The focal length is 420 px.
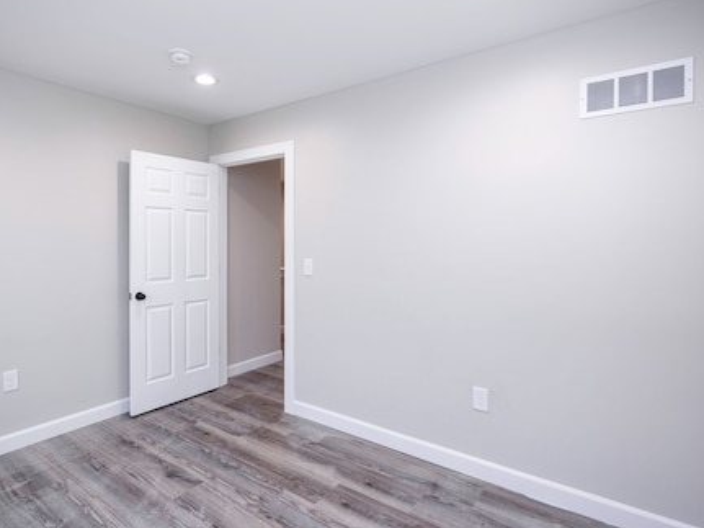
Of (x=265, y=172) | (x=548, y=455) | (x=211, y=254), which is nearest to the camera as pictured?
(x=548, y=455)

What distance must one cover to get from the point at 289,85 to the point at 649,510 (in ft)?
9.94

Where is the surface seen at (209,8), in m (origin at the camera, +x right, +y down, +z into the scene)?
(-0.67, -1.20, 1.85)

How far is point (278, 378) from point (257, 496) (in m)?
1.90

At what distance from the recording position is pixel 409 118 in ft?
8.86

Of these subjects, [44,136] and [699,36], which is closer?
[699,36]

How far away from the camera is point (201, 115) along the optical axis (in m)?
3.41

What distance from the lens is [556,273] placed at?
2.29 m

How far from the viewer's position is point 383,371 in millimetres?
2862

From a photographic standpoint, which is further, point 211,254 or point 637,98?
point 211,254

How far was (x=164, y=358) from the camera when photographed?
3206 mm

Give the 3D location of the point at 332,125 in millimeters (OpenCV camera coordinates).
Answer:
(-163, -1011, 3013)

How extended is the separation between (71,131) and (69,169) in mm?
268

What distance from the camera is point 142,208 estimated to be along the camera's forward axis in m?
3.00

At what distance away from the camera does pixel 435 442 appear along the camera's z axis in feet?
8.78

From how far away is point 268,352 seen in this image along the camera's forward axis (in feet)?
14.8

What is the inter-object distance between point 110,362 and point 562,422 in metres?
2.98

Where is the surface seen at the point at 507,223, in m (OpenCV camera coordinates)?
(0.82, -0.23, 2.40)

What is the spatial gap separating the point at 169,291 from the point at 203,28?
2.00 metres

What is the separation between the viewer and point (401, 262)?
9.07 feet

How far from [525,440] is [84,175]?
3273mm

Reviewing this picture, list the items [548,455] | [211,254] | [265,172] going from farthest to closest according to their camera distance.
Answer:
[265,172] → [211,254] → [548,455]
